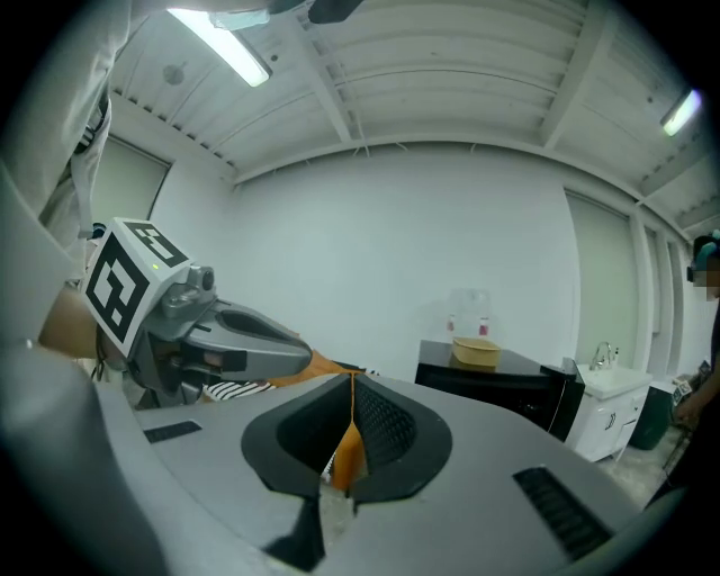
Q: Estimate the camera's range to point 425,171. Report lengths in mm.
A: Around 1232 mm
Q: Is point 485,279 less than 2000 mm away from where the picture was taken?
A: Yes
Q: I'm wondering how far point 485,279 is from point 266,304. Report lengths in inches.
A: Around 76.5 in
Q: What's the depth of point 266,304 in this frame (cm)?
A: Around 161.7 cm
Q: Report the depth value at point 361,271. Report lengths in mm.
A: Around 1327 mm
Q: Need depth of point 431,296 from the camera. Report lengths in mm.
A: Around 1148 mm
